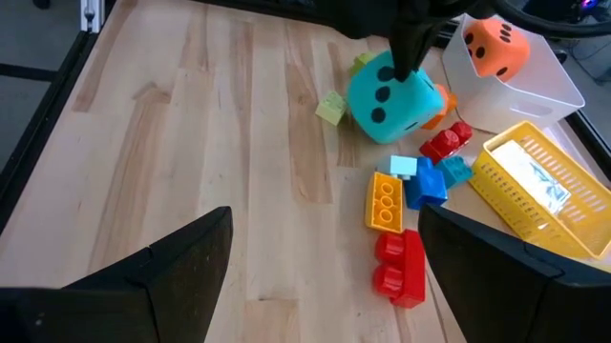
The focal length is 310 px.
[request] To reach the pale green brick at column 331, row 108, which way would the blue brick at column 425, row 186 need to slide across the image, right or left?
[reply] left
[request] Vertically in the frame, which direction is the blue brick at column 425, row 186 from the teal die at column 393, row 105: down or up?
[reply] down
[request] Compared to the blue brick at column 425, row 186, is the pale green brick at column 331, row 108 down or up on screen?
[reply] up
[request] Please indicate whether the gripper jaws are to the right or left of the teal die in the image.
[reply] left
